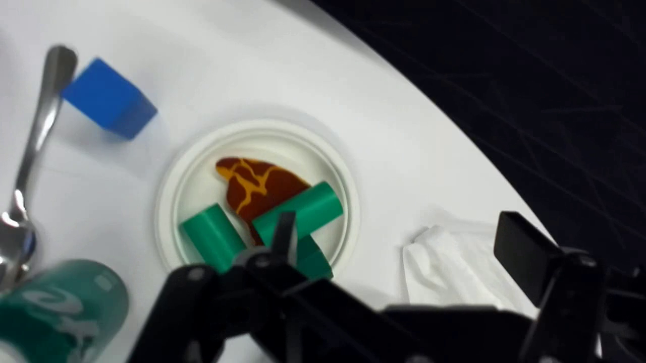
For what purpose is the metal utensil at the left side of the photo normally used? It is normally used for eating, stirring or serving food.
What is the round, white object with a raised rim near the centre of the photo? It is a white plate or shallow bowl.
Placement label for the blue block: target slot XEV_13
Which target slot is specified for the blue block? Slot XEV_13
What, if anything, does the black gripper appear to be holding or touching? The gripper appears to be at or just above one of the green cylinders, although it is not clear whether it is in contact.
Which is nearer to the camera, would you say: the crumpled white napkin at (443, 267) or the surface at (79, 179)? The surface at (79, 179).
